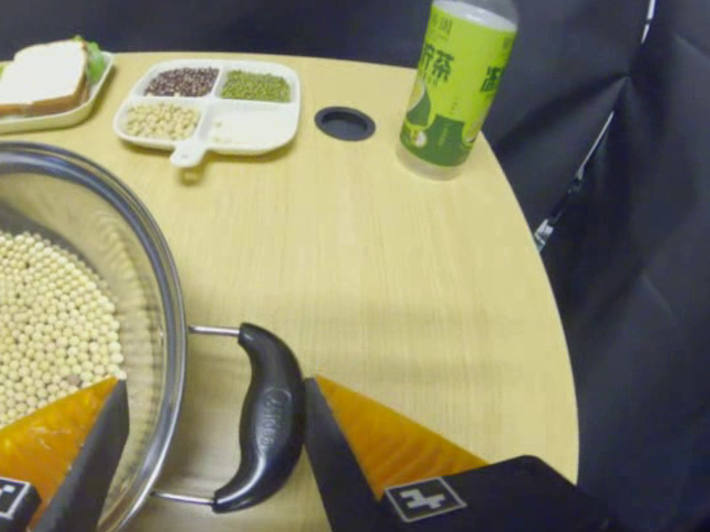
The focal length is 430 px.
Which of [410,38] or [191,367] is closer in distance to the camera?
[191,367]

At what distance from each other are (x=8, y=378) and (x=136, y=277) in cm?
10.4

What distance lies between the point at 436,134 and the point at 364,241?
0.11 metres

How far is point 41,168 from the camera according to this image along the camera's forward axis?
16.9 centimetres

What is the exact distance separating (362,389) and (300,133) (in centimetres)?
24.7

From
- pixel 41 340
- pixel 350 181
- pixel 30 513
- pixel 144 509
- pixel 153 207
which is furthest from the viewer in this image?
pixel 350 181

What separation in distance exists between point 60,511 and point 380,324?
203 millimetres

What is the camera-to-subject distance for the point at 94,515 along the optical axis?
8.0 cm

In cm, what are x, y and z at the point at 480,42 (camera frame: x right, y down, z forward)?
(9.4, -15.3, 22.8)

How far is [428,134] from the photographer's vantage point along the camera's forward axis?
30.1cm

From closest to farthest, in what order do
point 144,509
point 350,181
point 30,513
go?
point 30,513 → point 144,509 → point 350,181

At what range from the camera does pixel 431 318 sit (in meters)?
0.26

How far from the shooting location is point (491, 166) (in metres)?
0.37

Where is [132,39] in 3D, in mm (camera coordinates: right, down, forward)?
(-305, -384, 472)

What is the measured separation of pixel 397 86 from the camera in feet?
1.43

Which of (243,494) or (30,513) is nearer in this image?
(30,513)

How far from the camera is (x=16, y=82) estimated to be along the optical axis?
0.28 metres

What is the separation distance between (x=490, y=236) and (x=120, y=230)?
0.25 meters

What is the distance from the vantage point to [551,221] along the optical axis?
3.023 feet

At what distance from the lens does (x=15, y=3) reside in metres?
0.35

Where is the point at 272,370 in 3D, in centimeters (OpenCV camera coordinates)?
(-2.9, 4.5, 15.2)

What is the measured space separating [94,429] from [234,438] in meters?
0.10

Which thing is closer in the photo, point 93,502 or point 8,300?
point 93,502
